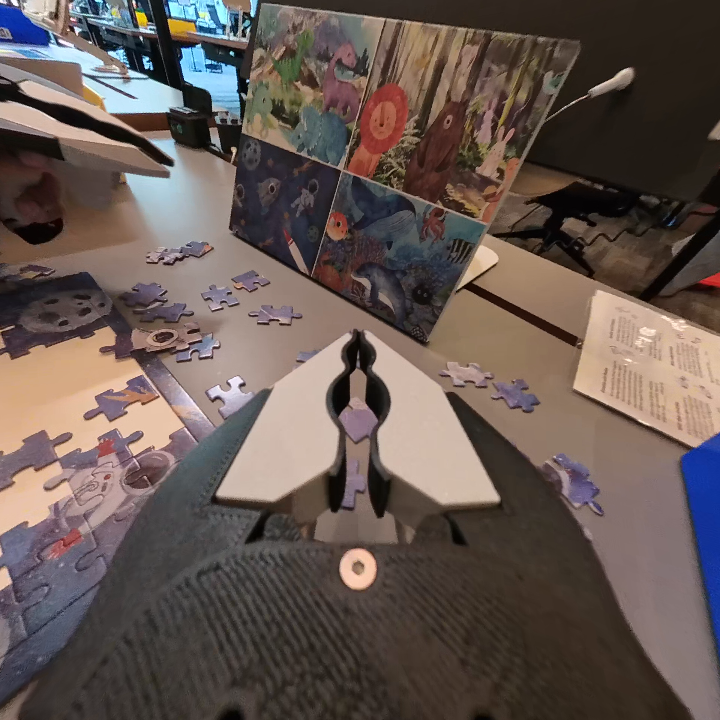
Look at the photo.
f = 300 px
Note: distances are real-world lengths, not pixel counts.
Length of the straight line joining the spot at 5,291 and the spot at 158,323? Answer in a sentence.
From the spot at 5,291 to the spot at 158,323 it is 14.4 cm.
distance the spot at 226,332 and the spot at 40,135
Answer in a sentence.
Between the spot at 226,332 and the spot at 40,135, the distance is 17.0 cm.
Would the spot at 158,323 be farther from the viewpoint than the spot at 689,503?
Yes
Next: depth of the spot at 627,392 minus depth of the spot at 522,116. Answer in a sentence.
With the spot at 522,116 set to zero depth, the spot at 627,392 sits at 6.2 cm.
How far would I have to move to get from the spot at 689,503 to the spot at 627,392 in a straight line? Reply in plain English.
Straight-line distance, the spot at 689,503 to the spot at 627,392: 9.7 cm.
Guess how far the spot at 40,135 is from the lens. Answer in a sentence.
In this image, the depth of the spot at 40,135 is roughly 20.0 cm.
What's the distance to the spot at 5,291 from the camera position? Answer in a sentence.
The estimated depth of the spot at 5,291 from the camera is 27.5 cm.
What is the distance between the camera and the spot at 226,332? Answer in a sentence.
The estimated depth of the spot at 226,332 from the camera is 27.2 cm.
